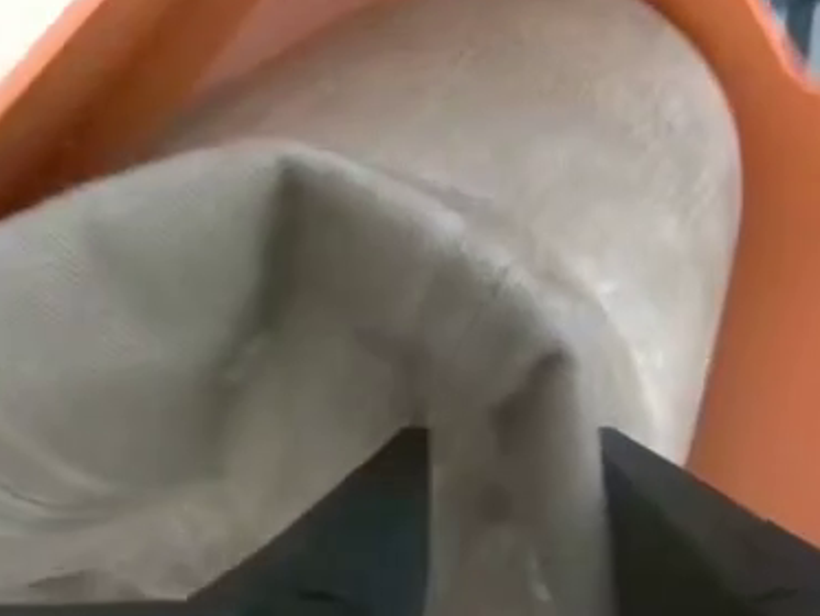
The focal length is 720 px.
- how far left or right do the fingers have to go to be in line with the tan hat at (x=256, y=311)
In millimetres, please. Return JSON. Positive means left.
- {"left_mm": 38}
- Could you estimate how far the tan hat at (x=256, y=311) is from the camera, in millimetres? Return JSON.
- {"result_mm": 102}
